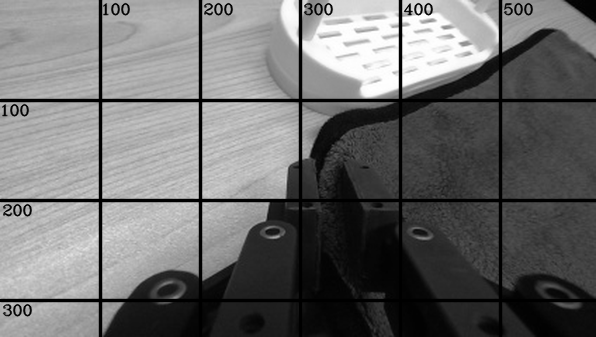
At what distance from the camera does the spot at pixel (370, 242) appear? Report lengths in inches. Around 3.0 in.
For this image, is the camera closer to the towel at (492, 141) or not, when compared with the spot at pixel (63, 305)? No.
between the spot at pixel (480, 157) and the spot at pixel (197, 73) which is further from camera The spot at pixel (480, 157).
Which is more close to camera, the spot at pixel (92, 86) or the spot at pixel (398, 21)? The spot at pixel (92, 86).
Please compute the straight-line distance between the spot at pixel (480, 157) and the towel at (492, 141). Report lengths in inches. Around 0.8 in.
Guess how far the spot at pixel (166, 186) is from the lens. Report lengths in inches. Around 4.2 in.
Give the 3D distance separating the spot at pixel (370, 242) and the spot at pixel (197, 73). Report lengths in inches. Around 4.2 in.
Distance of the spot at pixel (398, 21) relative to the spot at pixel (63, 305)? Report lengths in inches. Around 8.6 in.
